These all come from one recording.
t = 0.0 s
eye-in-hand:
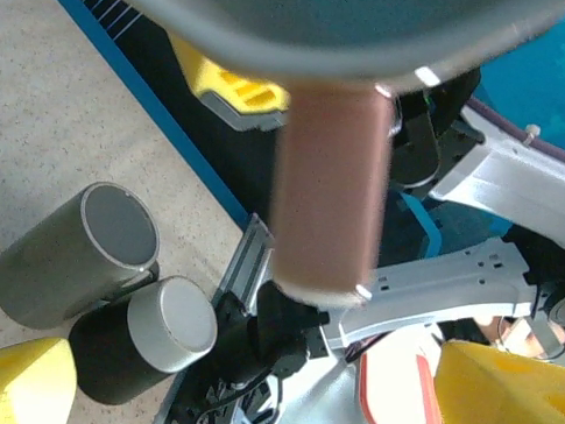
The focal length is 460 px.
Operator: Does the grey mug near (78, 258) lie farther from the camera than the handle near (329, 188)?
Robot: Yes.
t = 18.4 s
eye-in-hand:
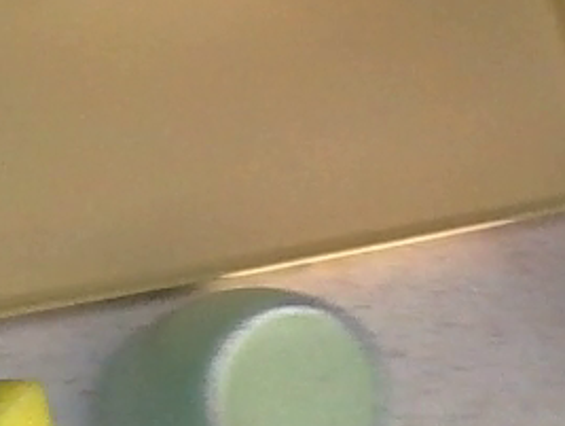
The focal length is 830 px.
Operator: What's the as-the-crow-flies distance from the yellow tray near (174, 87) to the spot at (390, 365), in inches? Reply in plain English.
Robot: They're about 6.0 inches apart.
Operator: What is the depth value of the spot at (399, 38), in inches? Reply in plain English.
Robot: Looks like 16.2 inches.
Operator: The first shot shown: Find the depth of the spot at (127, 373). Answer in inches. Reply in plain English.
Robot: It's 13.9 inches away.
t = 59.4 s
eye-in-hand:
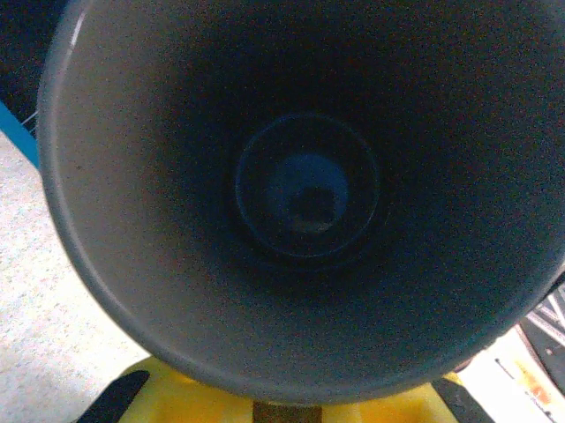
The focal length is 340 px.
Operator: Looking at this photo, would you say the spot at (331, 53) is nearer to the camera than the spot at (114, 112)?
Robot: No.
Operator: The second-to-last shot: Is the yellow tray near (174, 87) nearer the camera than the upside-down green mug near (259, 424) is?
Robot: No.
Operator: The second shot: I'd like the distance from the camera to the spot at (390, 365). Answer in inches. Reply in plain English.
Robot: Approximately 14.4 inches.
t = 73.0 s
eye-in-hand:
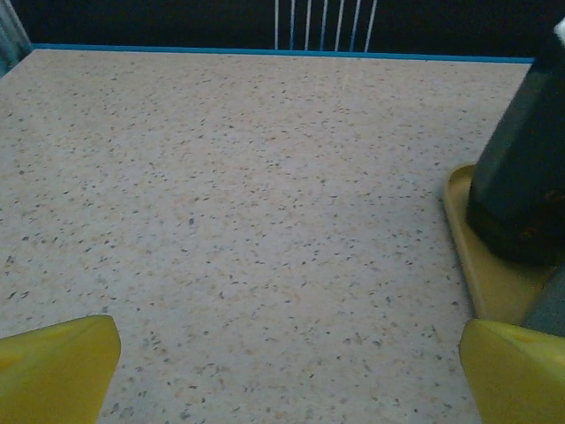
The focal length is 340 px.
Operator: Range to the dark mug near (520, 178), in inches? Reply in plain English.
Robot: 6.4 inches from the camera.
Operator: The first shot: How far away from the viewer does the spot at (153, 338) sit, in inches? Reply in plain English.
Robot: Roughly 13.3 inches.
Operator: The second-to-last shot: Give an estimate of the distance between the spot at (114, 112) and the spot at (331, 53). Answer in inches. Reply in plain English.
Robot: My estimate is 2.3 inches.
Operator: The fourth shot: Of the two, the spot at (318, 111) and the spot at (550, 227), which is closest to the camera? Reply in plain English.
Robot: The spot at (550, 227) is nearer the lens.
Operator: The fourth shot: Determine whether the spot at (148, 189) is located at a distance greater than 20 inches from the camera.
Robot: No.
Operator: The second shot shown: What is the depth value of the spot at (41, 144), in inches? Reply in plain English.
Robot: 13.1 inches, roughly.
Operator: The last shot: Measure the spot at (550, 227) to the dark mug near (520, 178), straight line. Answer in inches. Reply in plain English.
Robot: Roughly 1.2 inches in a straight line.
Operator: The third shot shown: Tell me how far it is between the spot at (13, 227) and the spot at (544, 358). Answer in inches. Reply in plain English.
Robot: The distance is about 28.5 inches.
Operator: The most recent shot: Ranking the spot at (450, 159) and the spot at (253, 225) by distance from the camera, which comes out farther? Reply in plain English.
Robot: It would be the spot at (450, 159).
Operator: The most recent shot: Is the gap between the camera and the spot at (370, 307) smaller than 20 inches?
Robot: Yes.
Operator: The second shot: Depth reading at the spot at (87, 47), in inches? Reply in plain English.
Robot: Looks like 13.8 inches.
